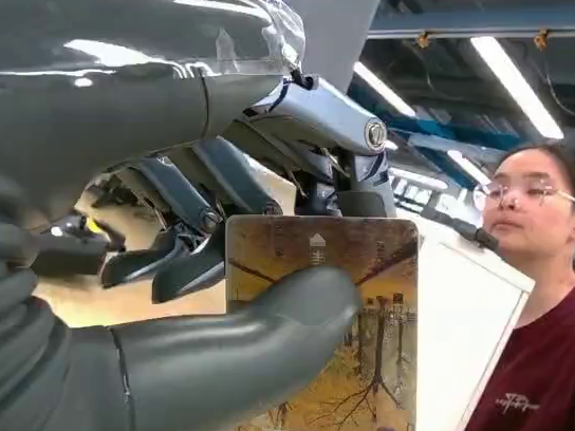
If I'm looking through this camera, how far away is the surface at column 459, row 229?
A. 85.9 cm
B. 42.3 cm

B. 42.3 cm

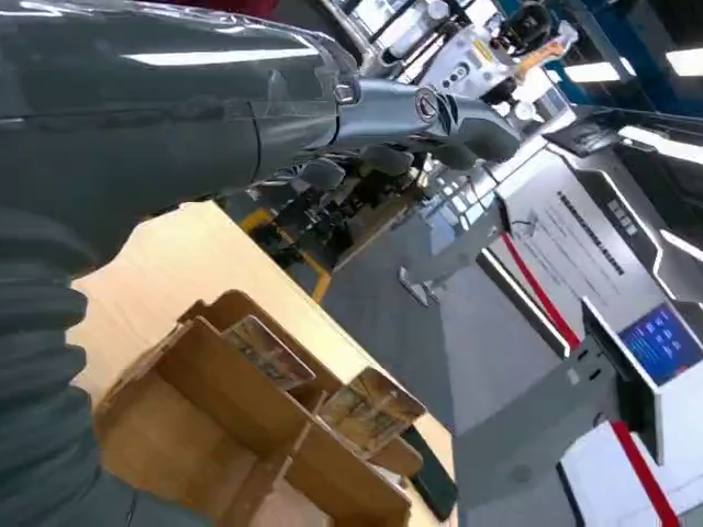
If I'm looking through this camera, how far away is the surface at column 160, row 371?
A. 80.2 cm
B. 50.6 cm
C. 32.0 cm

C. 32.0 cm

